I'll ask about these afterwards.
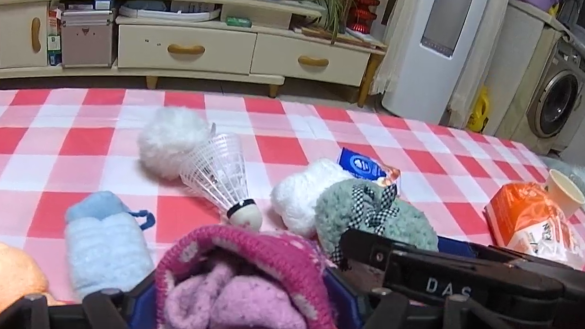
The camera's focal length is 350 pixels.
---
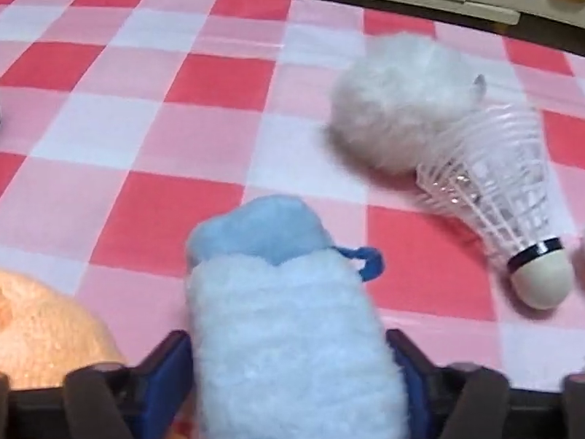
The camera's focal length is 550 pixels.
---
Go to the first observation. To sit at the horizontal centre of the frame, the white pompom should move right.
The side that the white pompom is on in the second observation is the right.
